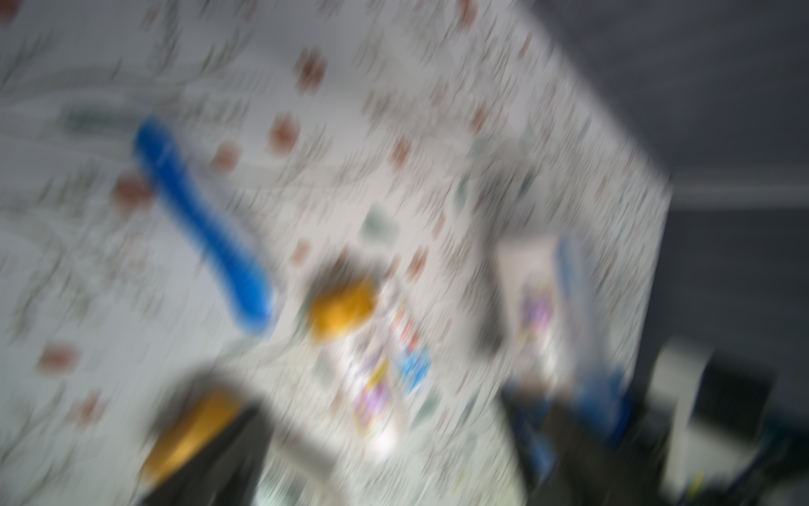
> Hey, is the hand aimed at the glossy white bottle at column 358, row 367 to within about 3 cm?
No
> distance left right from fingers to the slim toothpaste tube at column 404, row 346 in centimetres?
Right by 0.2 cm
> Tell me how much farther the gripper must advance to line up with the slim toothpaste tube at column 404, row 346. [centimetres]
9.8 cm
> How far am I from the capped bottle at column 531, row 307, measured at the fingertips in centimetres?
13.6 cm
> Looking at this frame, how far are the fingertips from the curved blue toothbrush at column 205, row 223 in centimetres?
12.2 cm
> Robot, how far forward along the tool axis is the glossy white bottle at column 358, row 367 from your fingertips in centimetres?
6.9 cm
